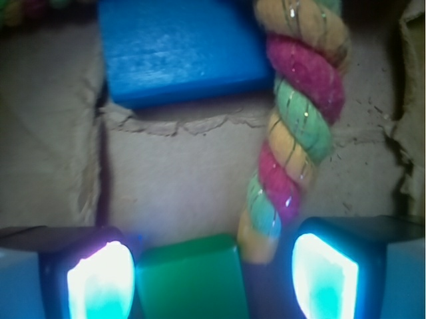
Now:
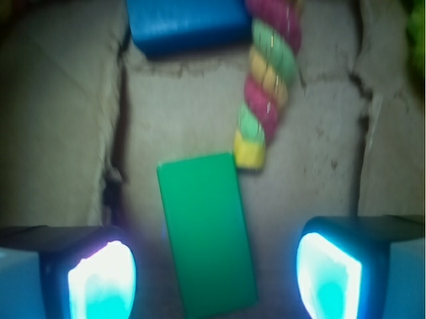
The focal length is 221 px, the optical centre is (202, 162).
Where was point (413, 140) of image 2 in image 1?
out of view
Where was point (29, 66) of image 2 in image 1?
out of view
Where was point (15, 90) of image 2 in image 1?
out of view
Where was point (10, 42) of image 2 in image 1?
out of view
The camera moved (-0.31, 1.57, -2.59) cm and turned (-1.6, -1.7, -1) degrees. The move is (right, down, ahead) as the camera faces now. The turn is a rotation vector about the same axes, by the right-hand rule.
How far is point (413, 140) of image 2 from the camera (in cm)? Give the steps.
In image 1: out of view, so can't triangulate
Depth: about 8.3 cm
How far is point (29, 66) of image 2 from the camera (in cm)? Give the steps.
In image 1: out of view, so can't triangulate
Depth: about 9.5 cm
